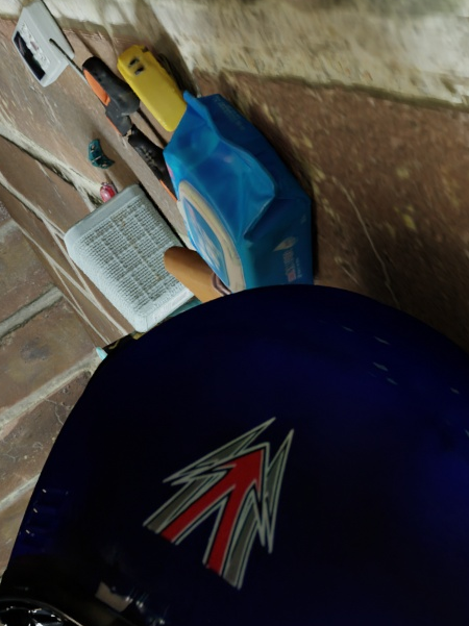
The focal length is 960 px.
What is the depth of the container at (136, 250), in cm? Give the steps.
Opposite edges: (93, 210), (170, 315)
Actual size: about 12.8 cm
Apparent size = sqrt((170 - 93)^2 + (315 - 210)^2) = 130 px
Depth = focal length * actual size / apparent size = 960 * 12.8 / 130 = 94.5 cm
